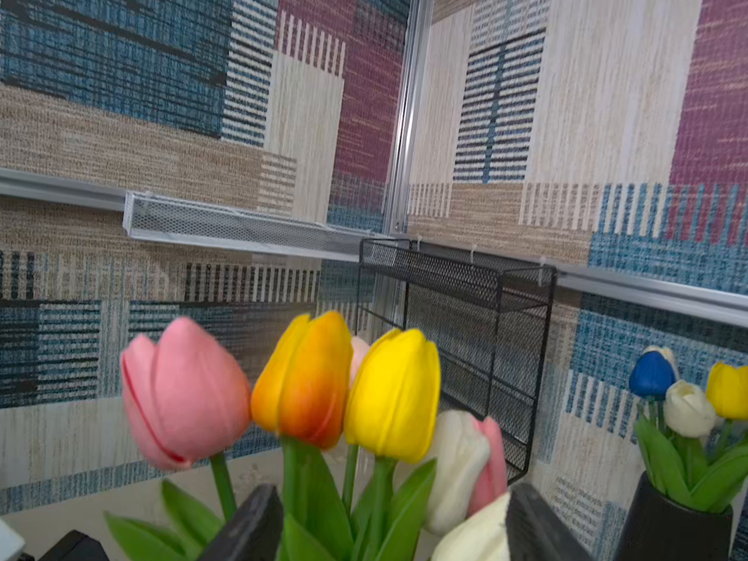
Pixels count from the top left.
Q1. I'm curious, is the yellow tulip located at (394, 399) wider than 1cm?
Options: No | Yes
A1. Yes

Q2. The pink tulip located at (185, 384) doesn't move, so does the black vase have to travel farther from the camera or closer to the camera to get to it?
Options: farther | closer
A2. closer

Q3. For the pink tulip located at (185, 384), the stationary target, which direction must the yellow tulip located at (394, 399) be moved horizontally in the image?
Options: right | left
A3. left

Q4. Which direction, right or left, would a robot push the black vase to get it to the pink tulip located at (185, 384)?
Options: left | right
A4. left

